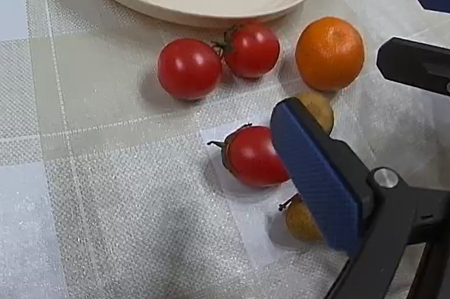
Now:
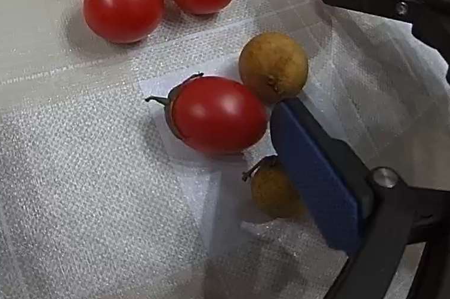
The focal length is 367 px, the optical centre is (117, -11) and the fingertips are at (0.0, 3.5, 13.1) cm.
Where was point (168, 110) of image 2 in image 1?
[225, 152]
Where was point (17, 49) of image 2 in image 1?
[100, 102]
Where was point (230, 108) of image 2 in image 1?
[271, 149]
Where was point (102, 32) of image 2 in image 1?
[172, 91]
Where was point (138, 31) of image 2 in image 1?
[200, 91]
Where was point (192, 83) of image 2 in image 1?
[243, 130]
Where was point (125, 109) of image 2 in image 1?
[189, 152]
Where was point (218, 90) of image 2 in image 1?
[263, 135]
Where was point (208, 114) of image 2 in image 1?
[255, 154]
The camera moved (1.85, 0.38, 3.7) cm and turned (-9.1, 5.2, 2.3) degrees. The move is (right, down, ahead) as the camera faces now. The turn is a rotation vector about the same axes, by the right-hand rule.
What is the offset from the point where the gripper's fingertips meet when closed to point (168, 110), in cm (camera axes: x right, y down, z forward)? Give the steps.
Match in image 1: (225, 152)
Lens distortion: too large to triangulate
Estimated depth ~ 12.3 cm
Right of the camera ~ 1.8 cm
Down from the camera ~ 4.3 cm
Offset = (right, down, depth) - fingertips = (1.8, 4.3, 12.3) - (0.0, 3.5, 13.1) = (1.8, 0.8, -0.8) cm
Between the fingers? yes
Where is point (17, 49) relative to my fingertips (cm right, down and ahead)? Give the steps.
Match in image 1: (100, 102)
Lens distortion: small
With the camera's turn undone = (100, 102) rotated by (9.1, -5.2, -2.3) degrees = (71, 42)
Parallax in x = 71 - 17 = 54 px
Pixels from centre = 71 - 117 = -46 px
Depth = (focal length * move right - pixels from centre * move ahead) / parallax = (367 * 1.85 - (-46) * 3.7) / 54 = (678.95 - (-170.2)) / 54 = 849.15 / 54 = 15.7 cm
Right of the camera ~ -4.4 cm
Down from the camera ~ 2.7 cm
Offset = (right, down, depth) - fingertips = (-4.4, 2.7, 15.7) - (0.0, 3.5, 13.1) = (-4.4, -0.8, 2.6) cm
Between the fingers? no
